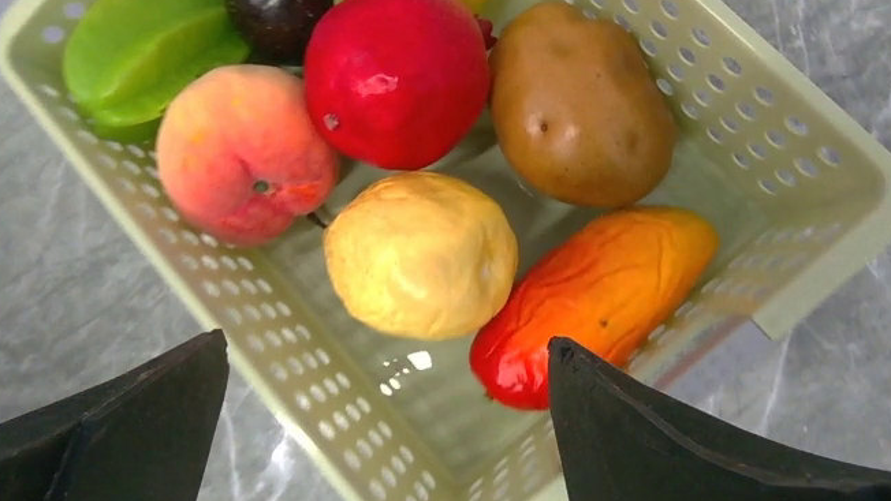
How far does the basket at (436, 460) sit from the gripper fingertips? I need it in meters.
0.154
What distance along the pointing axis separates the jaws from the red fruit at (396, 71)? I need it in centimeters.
10.8
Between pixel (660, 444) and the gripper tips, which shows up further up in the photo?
the gripper tips
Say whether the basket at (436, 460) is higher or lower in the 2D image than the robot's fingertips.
lower
